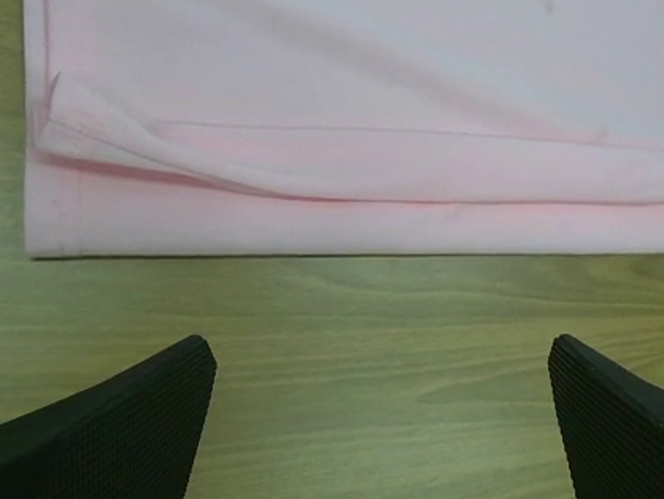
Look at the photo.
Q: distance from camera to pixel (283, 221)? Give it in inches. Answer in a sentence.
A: Pixel (283, 221) lies at roughly 11.6 in from the camera.
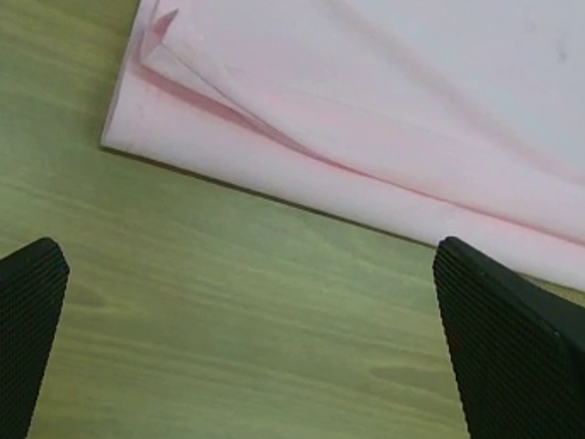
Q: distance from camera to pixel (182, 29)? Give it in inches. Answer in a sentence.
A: Pixel (182, 29) lies at roughly 11.4 in from the camera.
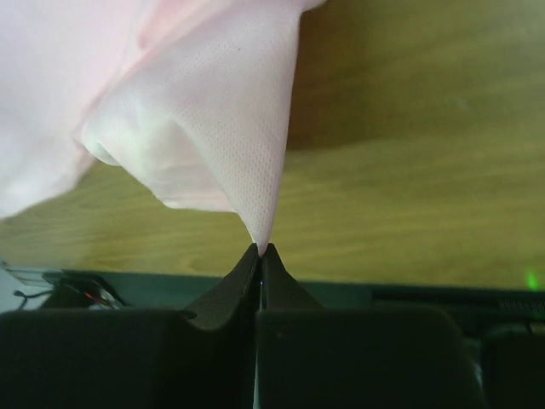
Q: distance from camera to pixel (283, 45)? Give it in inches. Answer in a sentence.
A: Pixel (283, 45) lies at roughly 4.9 in from the camera.
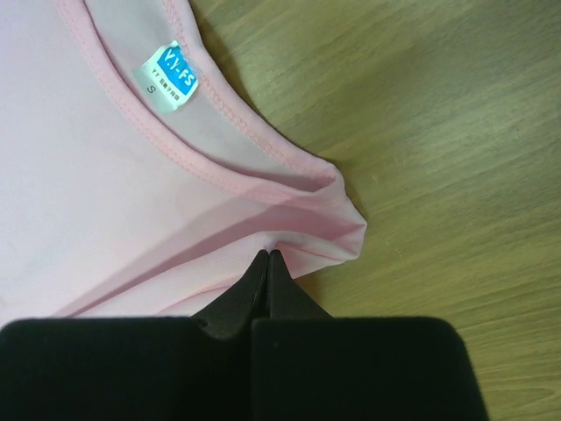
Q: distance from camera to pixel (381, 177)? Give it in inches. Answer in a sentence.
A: Pixel (381, 177) lies at roughly 6.9 in from the camera.
